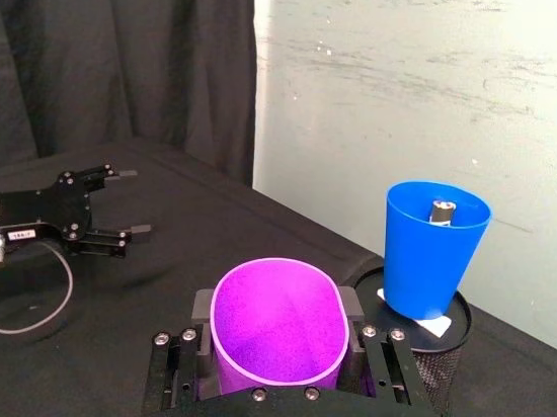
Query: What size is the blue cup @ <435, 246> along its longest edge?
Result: 9.3 centimetres
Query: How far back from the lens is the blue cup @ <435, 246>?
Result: 23.8 centimetres
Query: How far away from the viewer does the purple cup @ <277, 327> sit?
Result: 16.8 centimetres
